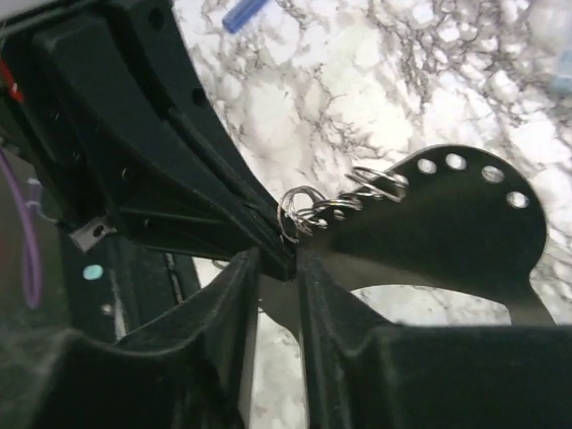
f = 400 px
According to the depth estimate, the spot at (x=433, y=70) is 42.1 cm from the camera.
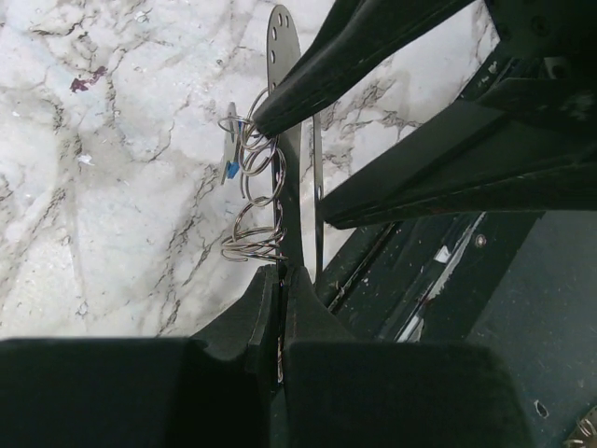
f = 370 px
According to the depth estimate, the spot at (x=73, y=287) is 22.8 cm from the camera.
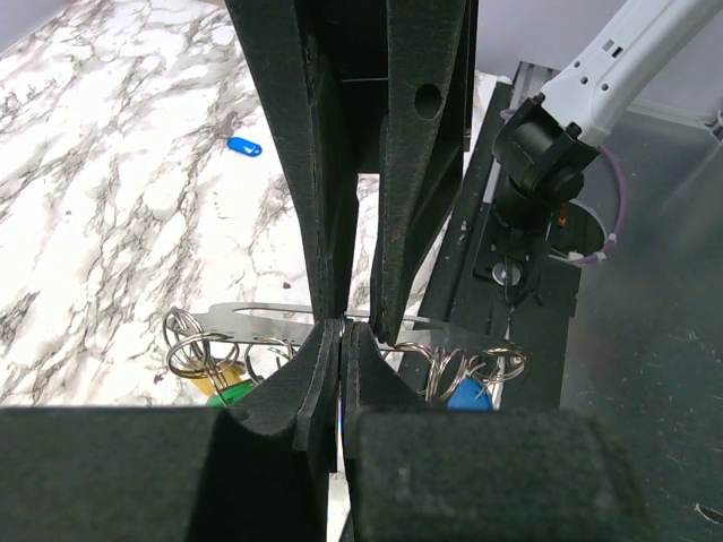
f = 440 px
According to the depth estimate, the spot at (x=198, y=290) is 46.5 cm from the camera.
